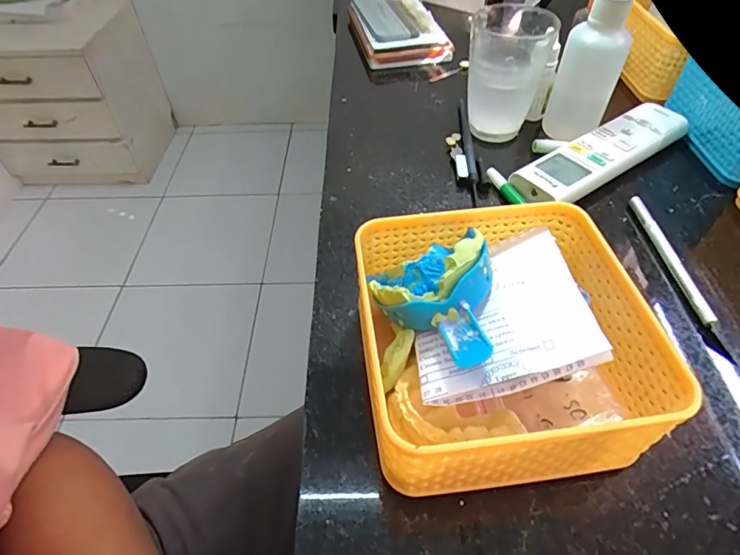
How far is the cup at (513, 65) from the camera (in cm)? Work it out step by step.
Edges: (526, 4), (476, 138)
True span across the line of sight ~ 12.4 cm
Apparent span = sqrt((526 - 476)**2 + (138 - 4)**2) = 143 px
Focal length ~ 450 px
Distance from the camera = focal length * true span / apparent span = 450 * 12.4 / 143 = 39.0 cm
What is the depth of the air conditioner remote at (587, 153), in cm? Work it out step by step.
Edges: (523, 198), (680, 115)
True span across the line of sight ~ 14.4 cm
Apparent span = sqrt((680 - 523)**2 + (198 - 115)**2) = 178 px
Distance from the camera = focal length * true span / apparent span = 450 * 14.4 / 178 = 36.4 cm
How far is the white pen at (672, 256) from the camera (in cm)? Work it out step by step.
Edges: (631, 197), (712, 325)
True span across the line of sight ~ 10.4 cm
Apparent span = sqrt((712 - 631)**2 + (325 - 197)**2) = 151 px
Distance from the camera = focal length * true span / apparent span = 450 * 10.4 / 151 = 31.0 cm
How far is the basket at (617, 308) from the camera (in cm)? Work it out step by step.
Edges: (366, 382), (699, 382)
True span across the line of sight ~ 17.2 cm
Apparent span = 699 - 366 = 333 px
Distance from the camera = focal length * true span / apparent span = 450 * 17.2 / 333 = 23.2 cm
